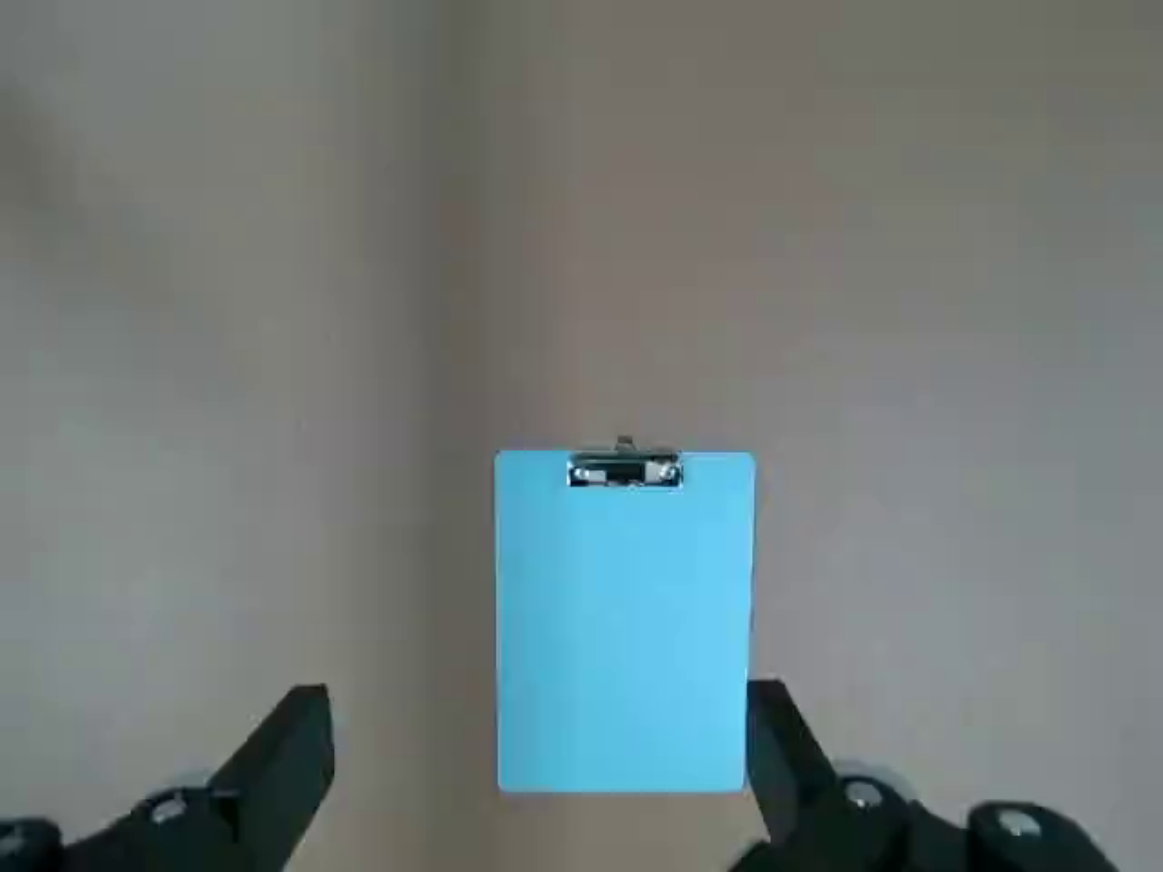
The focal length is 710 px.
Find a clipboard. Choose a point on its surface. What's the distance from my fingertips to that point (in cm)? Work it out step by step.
Where the fingertips would meet: at (545, 685), depth ~ 15.6 cm
Clipboard: at (624, 540), depth ~ 61.0 cm
Forward = object depth - fingertip depth = 61.0 - 15.6 = 45.4 cm
Right of the fingertips ~ 4.3 cm
Down from the fingertips ~ 3.3 cm
Distance = sqrt(forward**2 + right**2 + down**2) = sqrt(45.4**2 + 4.3**2 + 3.3**2) = 45.7 cm
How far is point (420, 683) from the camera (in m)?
0.615
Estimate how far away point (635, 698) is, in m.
0.620
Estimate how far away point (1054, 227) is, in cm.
58.7
